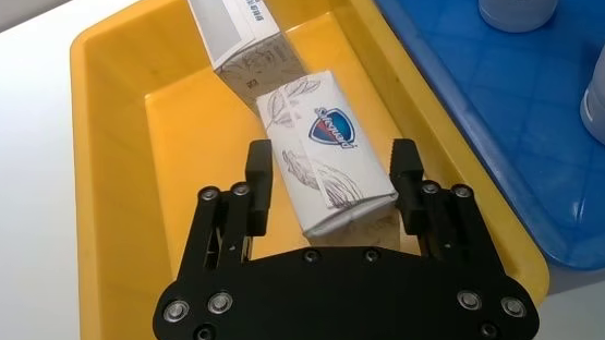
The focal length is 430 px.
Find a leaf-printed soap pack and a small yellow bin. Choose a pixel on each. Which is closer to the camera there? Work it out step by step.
Leaf-printed soap pack: at (336, 180), depth ≈ 14.8 cm
Small yellow bin: at (161, 131), depth ≈ 30.9 cm
Comparison: 14.8 < 30.9
Closer: leaf-printed soap pack
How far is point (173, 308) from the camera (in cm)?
10.2
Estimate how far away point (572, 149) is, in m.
0.239
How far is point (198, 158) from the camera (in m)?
0.291
